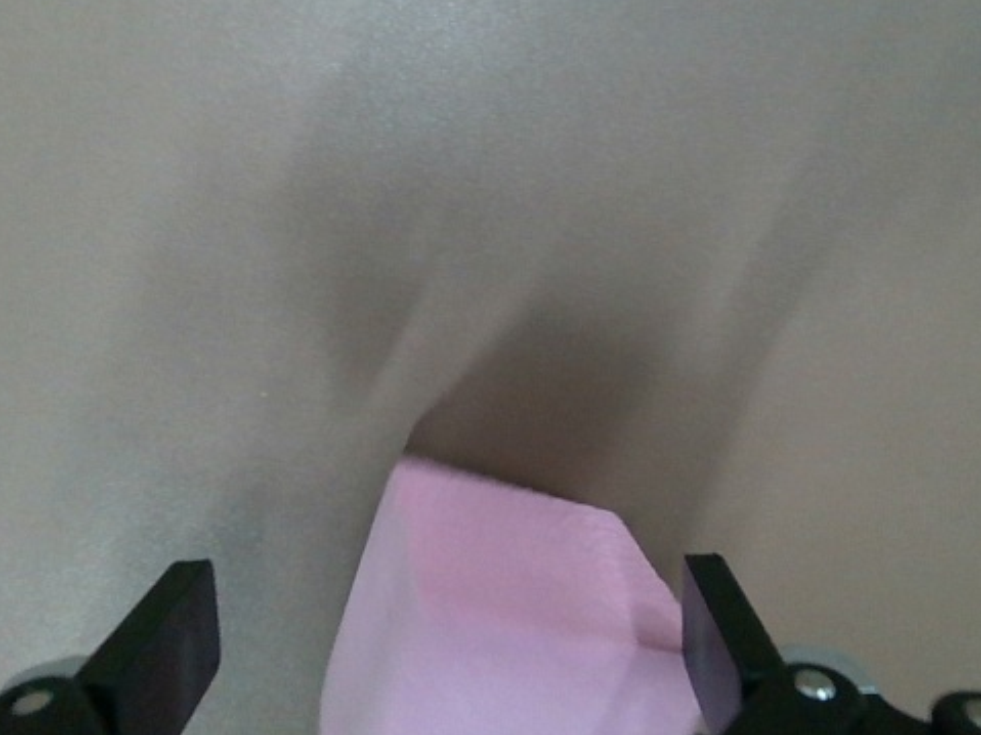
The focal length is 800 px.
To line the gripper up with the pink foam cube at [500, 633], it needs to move 1.0 cm right.
